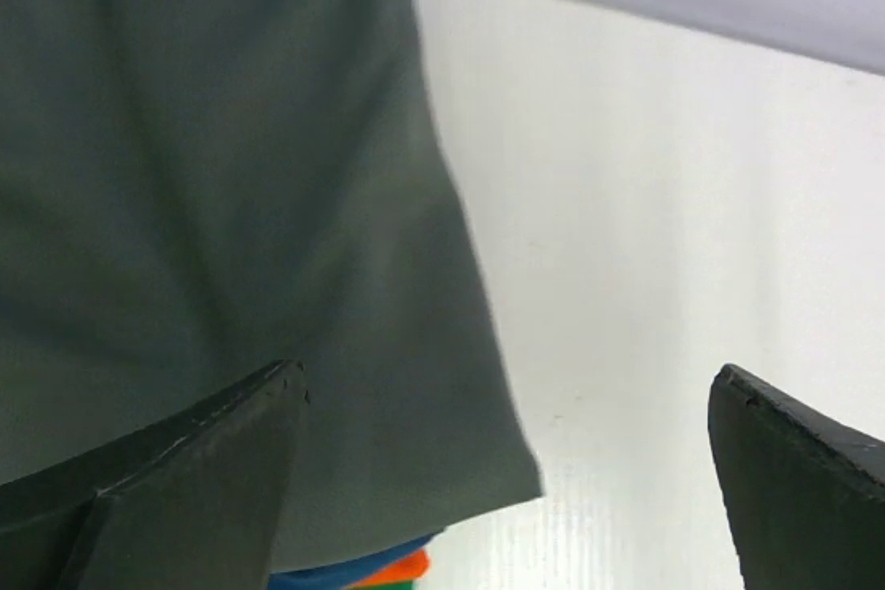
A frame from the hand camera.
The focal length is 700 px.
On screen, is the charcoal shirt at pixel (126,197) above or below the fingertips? above
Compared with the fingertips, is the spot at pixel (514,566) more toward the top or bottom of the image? bottom
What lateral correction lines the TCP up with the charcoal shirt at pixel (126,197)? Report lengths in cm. left by 10.8
